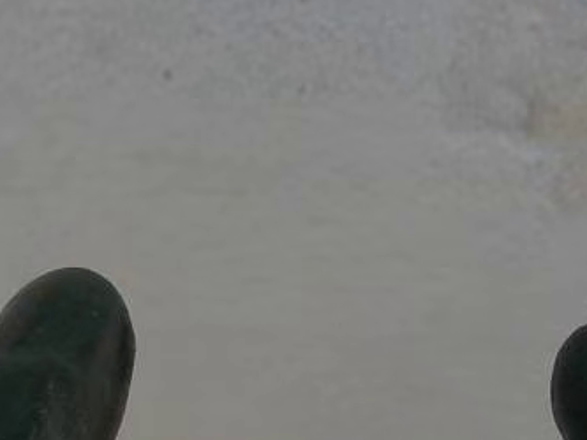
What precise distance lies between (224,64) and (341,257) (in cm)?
8.1

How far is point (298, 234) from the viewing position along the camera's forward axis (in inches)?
10.16

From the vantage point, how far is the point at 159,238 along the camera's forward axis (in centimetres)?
25.7

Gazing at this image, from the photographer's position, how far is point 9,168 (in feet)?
0.796

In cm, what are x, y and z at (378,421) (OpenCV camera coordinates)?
(3.6, 8.6, 30.1)

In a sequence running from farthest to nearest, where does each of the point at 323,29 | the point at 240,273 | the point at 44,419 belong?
the point at 240,273 > the point at 323,29 > the point at 44,419

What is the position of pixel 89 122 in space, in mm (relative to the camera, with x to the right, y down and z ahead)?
(-66, -31, 236)

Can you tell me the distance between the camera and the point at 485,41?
22.7cm

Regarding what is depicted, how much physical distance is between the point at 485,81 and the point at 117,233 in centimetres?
13.5

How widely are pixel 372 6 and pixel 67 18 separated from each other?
91mm

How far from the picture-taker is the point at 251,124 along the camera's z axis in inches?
9.35

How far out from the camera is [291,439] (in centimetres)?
30.5

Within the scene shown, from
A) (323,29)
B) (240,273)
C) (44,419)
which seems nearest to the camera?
(44,419)

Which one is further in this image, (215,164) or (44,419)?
(215,164)

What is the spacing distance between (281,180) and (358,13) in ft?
0.196

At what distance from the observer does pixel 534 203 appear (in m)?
0.254

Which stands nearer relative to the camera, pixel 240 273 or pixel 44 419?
pixel 44 419

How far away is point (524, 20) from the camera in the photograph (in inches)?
8.84

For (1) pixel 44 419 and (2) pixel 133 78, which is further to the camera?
(2) pixel 133 78

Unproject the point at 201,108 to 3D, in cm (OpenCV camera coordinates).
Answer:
(-2.9, -3.6, 23.5)

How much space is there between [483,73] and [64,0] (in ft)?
0.424

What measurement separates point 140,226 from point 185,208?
0.018 meters

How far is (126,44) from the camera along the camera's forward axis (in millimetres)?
225
